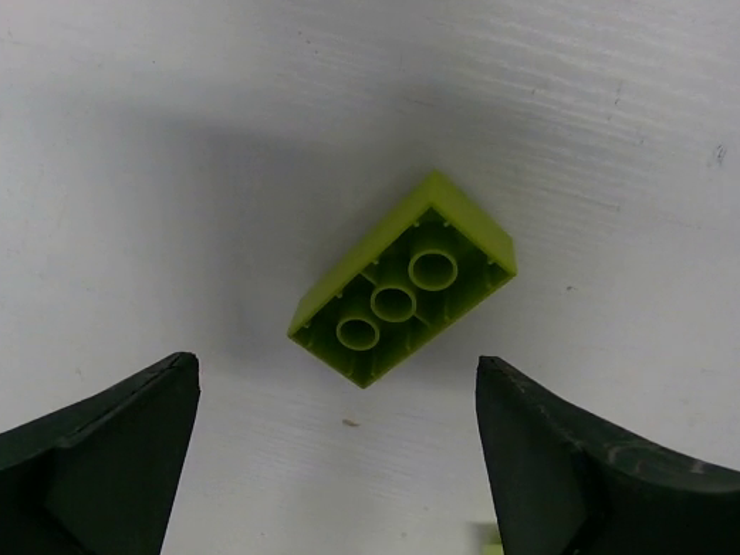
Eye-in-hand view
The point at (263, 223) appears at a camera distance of 6.8 inches.
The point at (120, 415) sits 3.9 inches from the camera.
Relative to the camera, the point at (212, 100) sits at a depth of 6.1 inches.
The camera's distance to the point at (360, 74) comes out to 5.7 inches.
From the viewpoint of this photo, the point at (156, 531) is 4.6 inches away.
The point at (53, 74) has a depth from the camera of 6.1 inches.
